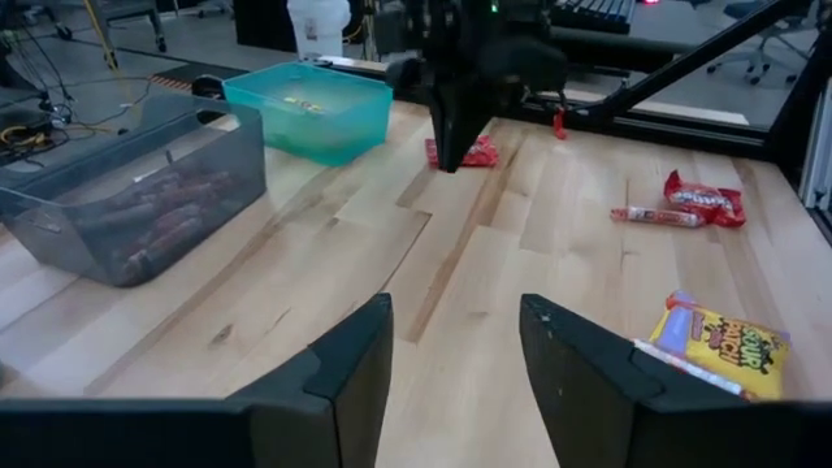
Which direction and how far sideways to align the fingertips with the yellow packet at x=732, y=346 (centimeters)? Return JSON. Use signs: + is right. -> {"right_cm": 19.1}
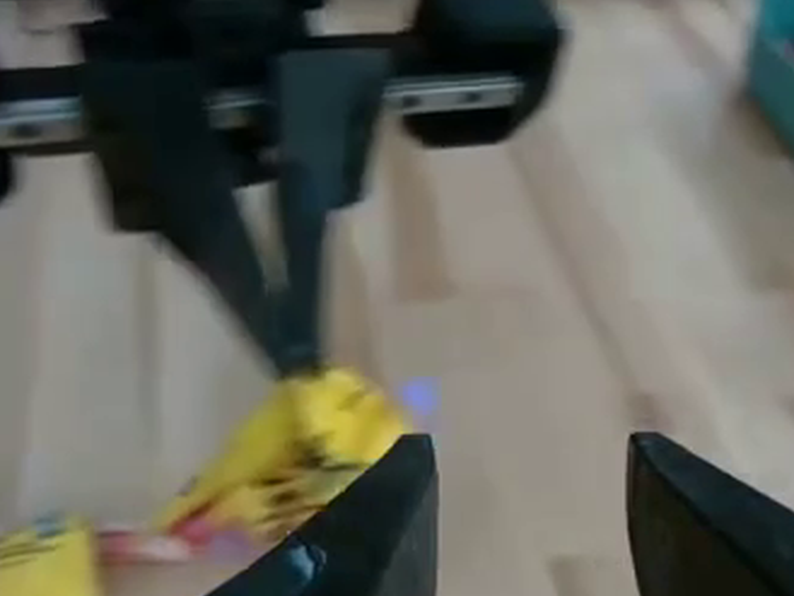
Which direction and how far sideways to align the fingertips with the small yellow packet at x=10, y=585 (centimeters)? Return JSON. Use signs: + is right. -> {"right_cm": -15.0}
